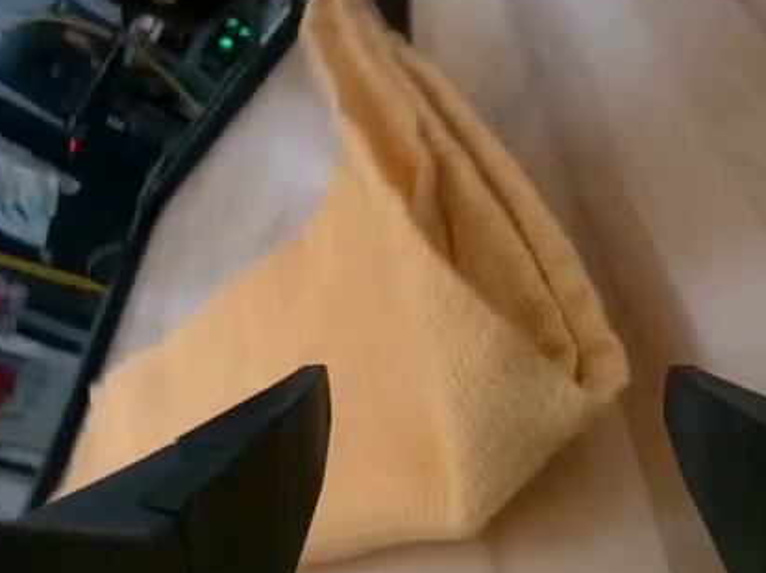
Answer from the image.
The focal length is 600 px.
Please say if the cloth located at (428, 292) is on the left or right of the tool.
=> Left.
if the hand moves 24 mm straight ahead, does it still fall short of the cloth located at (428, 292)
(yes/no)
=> Yes.
